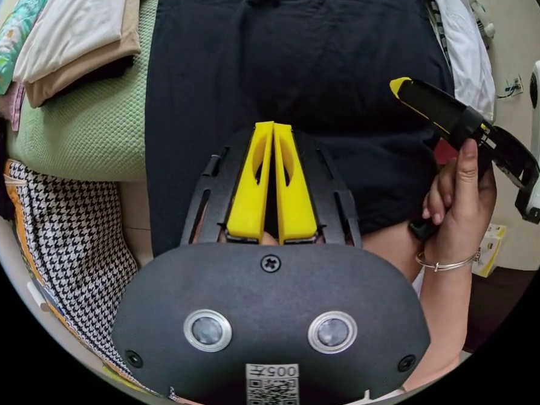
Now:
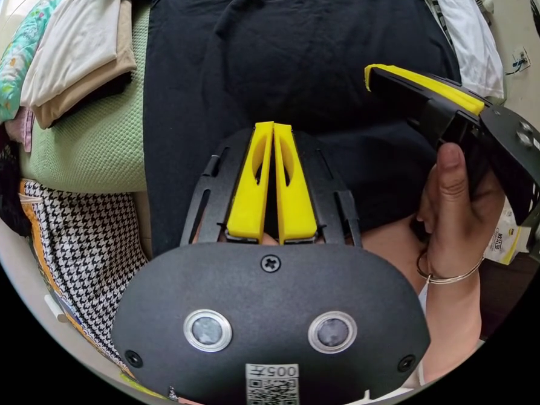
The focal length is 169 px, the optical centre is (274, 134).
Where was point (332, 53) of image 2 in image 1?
[342, 62]
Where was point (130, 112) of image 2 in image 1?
[129, 98]
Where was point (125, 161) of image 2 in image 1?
[119, 150]
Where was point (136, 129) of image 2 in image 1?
[135, 117]
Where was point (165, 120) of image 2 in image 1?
[170, 111]
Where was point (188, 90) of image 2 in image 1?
[197, 82]
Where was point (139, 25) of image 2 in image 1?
[147, 7]
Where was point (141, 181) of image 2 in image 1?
[134, 172]
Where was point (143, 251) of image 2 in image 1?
[124, 241]
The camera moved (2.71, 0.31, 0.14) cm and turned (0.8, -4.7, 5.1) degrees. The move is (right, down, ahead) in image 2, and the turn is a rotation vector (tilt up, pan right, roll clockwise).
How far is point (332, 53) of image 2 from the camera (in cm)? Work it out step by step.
Same point in image 1: (342, 62)
Lens distortion: too large to triangulate
Depth by eye ≈ 21.8 cm
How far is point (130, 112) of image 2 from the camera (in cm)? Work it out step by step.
Same point in image 1: (129, 98)
Lens distortion: too large to triangulate
Depth by eye ≈ 21.9 cm
